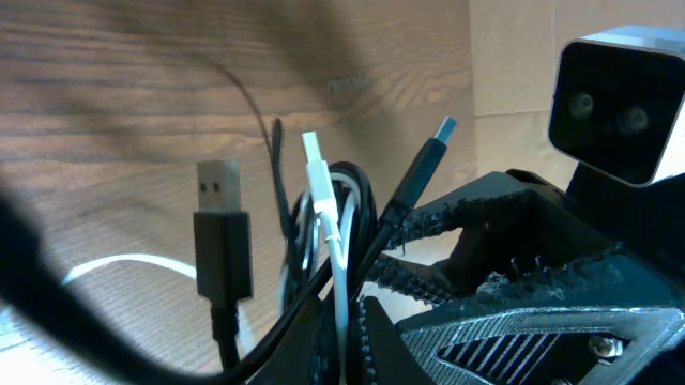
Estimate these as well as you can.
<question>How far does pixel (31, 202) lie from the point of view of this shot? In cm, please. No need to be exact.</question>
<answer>That's 19 centimeters.</answer>
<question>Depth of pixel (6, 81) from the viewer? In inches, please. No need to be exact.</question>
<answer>I'd say 7 inches.</answer>
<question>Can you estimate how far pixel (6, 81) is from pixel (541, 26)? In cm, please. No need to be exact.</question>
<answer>About 83 centimeters apart.</answer>
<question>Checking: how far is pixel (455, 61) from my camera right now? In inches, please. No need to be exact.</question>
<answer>Estimated at 28 inches.</answer>
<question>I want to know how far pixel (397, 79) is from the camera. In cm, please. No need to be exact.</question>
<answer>About 52 centimeters from the camera.</answer>
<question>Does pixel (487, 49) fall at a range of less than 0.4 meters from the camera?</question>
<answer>nope</answer>
